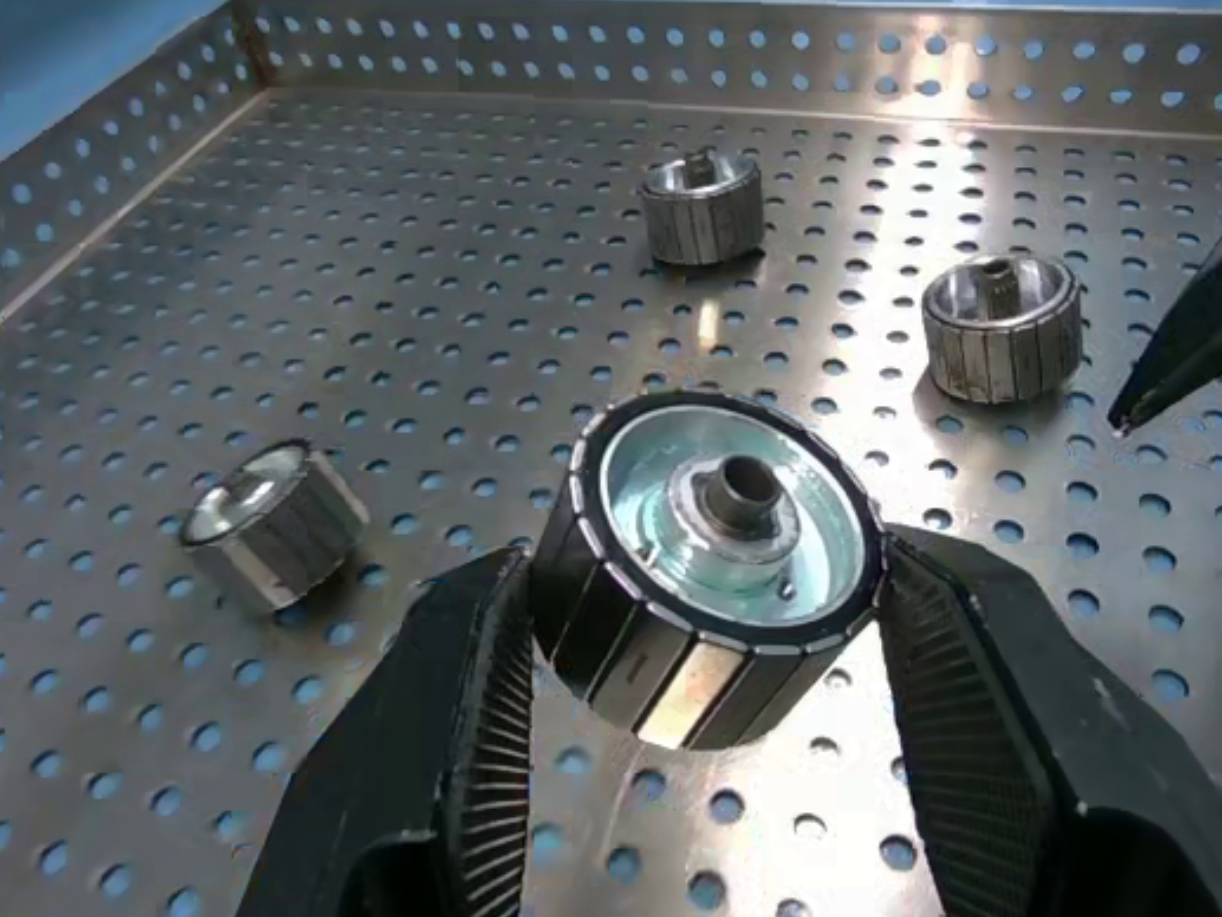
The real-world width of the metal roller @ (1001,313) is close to 36 millimetres.
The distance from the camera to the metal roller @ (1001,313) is 226 millimetres.
